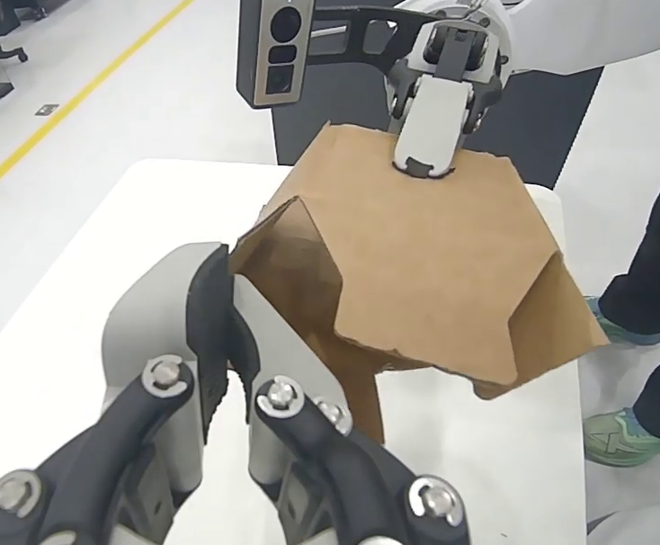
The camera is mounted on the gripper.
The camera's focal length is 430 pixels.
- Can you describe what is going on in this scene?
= A robot gripper is in the foreground, and another robot arm is holding an open brown cardboard box above a white table. Someone's shoes and dark trouser legs are visible on the right, and a yellow line runs across the pale floor on the left.
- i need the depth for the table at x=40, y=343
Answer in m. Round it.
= 0.4
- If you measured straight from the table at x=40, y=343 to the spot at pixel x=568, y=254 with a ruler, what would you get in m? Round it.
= 1.4
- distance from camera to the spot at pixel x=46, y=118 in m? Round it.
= 2.1
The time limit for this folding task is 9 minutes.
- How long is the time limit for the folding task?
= 9 minutes
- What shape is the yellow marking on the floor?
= A long straight line
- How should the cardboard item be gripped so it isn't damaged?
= Hold it gently but securely by a panel or flap, without squeezing hard enough to crush or tear the cardboard.
